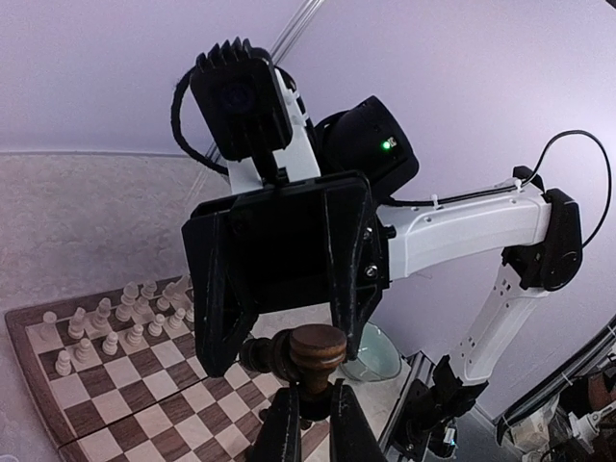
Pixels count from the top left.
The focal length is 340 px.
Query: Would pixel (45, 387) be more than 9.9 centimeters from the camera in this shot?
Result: yes
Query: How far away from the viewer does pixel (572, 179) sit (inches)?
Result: Depth: 20.6 inches.
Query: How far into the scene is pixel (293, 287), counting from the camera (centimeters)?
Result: The depth is 17.2 centimeters.
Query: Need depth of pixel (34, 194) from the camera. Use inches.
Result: It's 15.3 inches away.
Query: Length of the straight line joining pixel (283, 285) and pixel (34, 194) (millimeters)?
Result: roughly 459 millimeters
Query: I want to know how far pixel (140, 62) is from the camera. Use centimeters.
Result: Approximately 53.0 centimeters.
